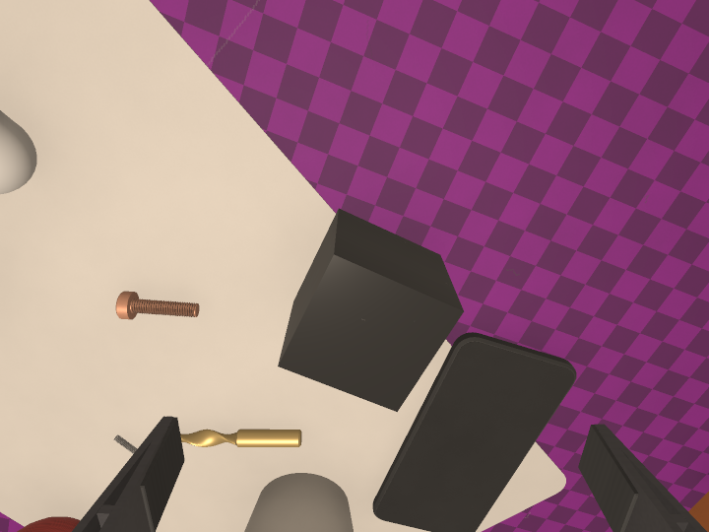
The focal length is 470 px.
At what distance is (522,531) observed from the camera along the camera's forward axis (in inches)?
13.58

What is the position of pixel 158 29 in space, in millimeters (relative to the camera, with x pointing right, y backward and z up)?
(-86, -207, 104)

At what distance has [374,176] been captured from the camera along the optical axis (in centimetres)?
23.5

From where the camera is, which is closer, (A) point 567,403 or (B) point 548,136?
(B) point 548,136

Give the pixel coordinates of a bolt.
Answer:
[136,304]

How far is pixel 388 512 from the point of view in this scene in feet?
1.063

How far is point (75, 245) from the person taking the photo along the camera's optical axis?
25.0 cm

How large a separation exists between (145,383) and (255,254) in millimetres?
114

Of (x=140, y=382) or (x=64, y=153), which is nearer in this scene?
(x=64, y=153)

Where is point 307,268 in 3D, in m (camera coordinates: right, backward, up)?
(-0.025, -0.256, -0.001)

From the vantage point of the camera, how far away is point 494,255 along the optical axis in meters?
0.253

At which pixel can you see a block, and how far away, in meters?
[369, 312], 0.198 meters

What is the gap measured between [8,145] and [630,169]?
0.288 m

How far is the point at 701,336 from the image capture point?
0.274 m

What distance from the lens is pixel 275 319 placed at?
0.269 m

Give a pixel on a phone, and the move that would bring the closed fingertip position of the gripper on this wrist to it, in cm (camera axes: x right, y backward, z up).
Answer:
(472, 433), offset (6.6, -16.9, -5.8)

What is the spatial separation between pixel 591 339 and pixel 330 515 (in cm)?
19.0

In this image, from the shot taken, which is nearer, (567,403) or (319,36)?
(319,36)

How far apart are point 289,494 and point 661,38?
0.318m

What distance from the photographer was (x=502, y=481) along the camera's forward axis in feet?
1.021
